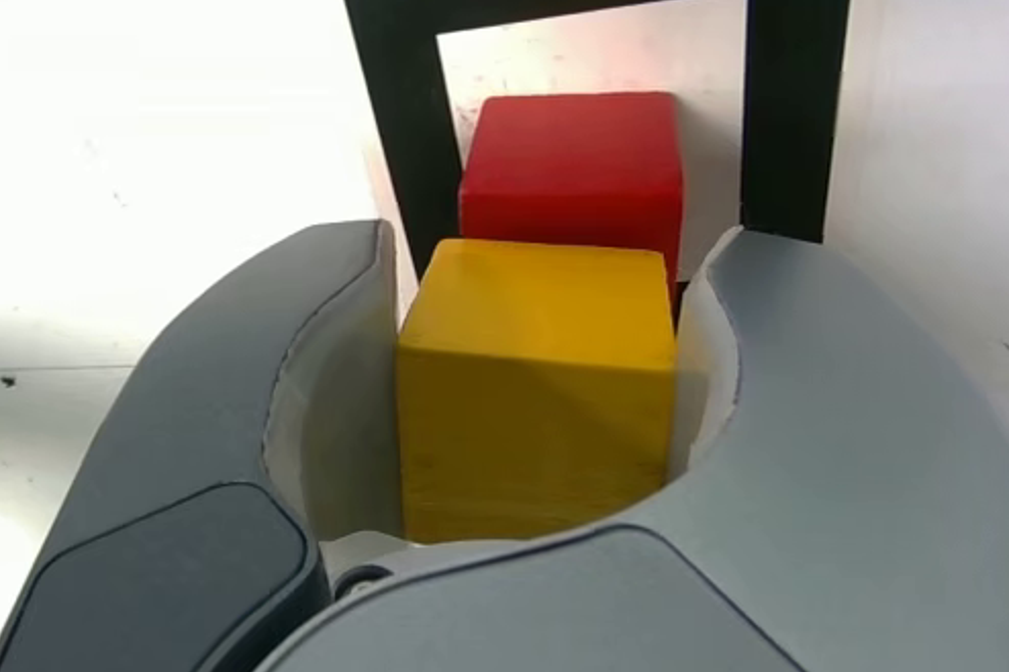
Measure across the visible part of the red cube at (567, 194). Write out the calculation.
Actual size ≈ 3.8 cm
Edges: (460, 194), (681, 194)
Size in the image = 681 − 460 = 221 px
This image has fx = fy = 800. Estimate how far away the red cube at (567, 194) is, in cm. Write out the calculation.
Distance = focal length × actual size ÷ size in the image = 800 × 3.8 ÷ 221 = 13.8 cm
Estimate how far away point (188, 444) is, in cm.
8.0
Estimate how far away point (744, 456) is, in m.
0.067
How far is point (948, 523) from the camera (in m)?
0.061
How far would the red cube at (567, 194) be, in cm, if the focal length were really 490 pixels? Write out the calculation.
Distance = focal length × actual size ÷ size in the image = 490 × 3.8 ÷ 221 = 8.4 cm
